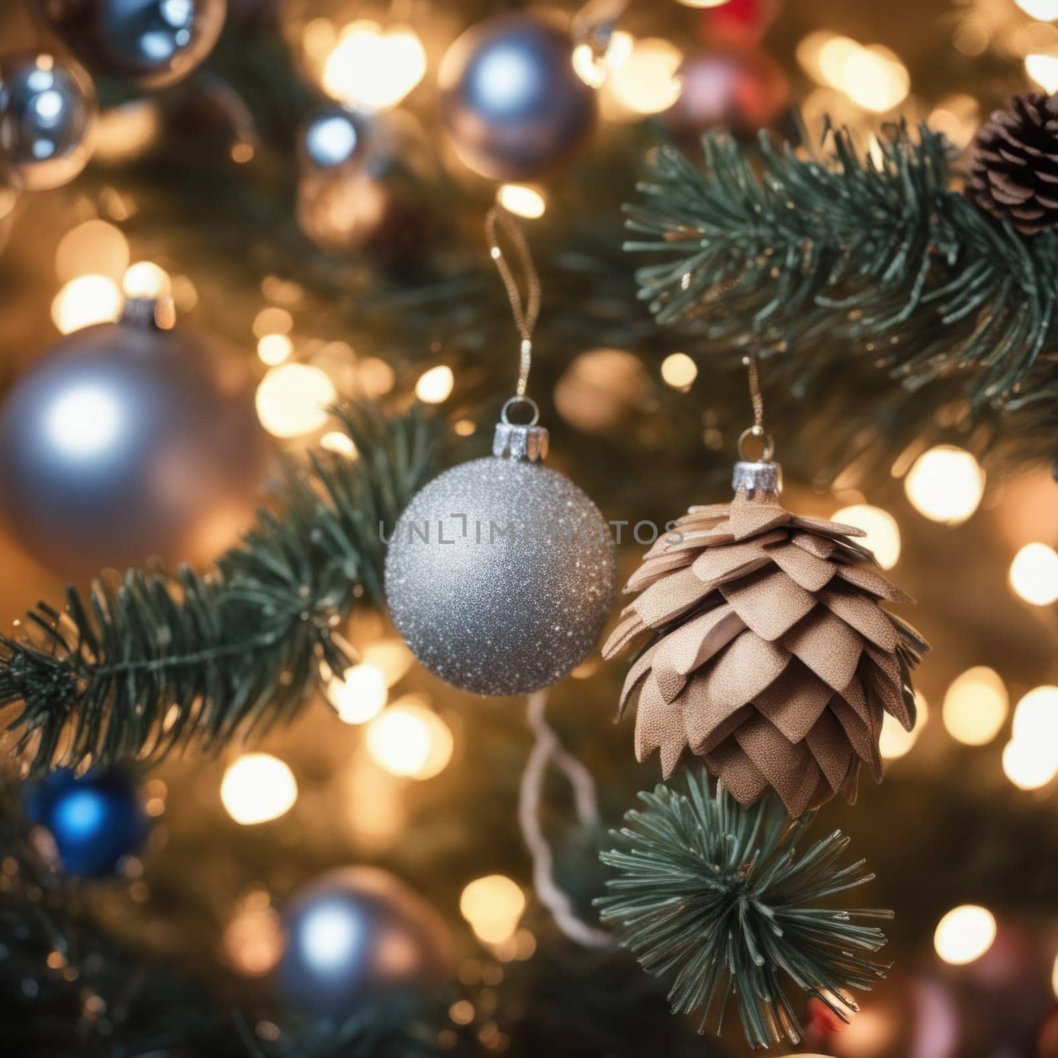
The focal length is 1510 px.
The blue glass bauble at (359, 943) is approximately 2.2 inches in width.
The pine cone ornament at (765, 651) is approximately 3.0 inches in width.
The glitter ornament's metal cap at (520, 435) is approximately 0.6 inches in width.
